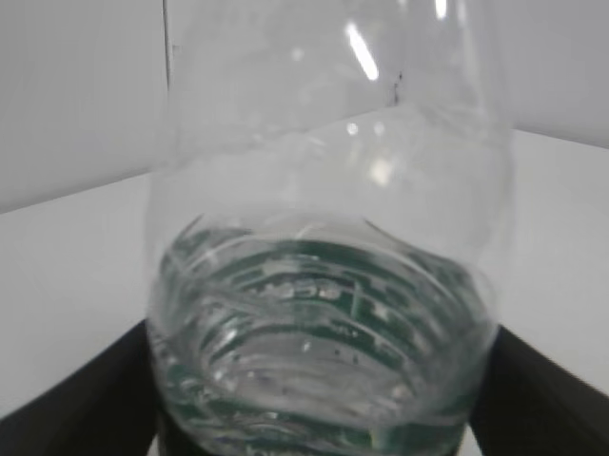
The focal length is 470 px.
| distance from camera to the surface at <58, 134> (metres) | 0.323 |
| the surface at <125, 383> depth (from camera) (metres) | 0.094 |
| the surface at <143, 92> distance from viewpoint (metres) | 0.365 |
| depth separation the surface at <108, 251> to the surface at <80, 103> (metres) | 0.061 |
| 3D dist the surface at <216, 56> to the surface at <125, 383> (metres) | 0.364 |
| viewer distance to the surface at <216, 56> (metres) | 0.412 |
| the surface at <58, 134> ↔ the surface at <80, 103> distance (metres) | 0.026 |
